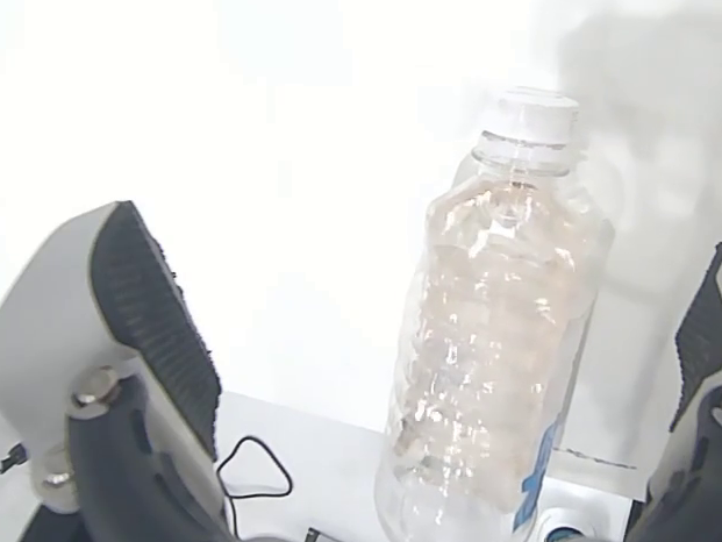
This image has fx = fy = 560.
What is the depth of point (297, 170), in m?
0.236
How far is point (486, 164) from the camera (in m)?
0.178
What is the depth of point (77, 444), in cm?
7.2
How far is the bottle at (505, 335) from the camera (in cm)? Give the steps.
Real size ≈ 6.1 cm
Edge pixels: (407, 310), (578, 354)
Size in pixels = √((578 − 407)² + (354 − 310)²) = 177 px
Depth = focal length × real size / size in pixels = 560 × 6.1 / 177 = 19.3 cm
